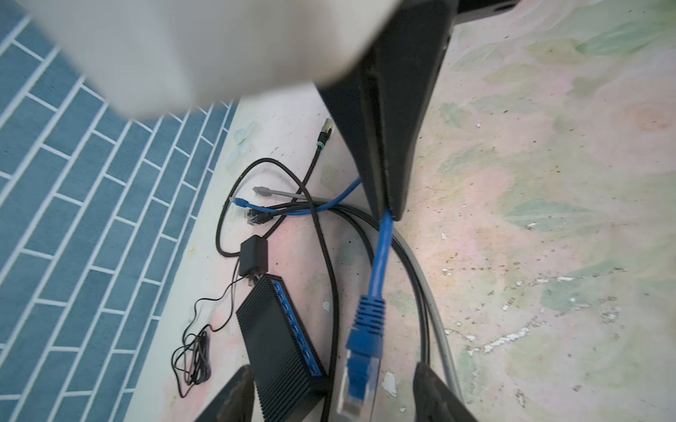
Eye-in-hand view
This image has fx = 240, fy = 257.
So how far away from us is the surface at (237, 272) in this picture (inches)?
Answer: Maybe 15.0 in.
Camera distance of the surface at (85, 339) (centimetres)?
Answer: The camera is 39.1 cm from the surface at (85, 339).
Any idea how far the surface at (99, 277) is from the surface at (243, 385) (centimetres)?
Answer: roughly 53.2 cm
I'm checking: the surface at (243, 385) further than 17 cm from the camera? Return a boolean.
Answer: false
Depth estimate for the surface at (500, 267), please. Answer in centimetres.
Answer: The camera is 19.1 cm from the surface at (500, 267).
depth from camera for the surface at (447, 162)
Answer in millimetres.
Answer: 257 mm, roughly.
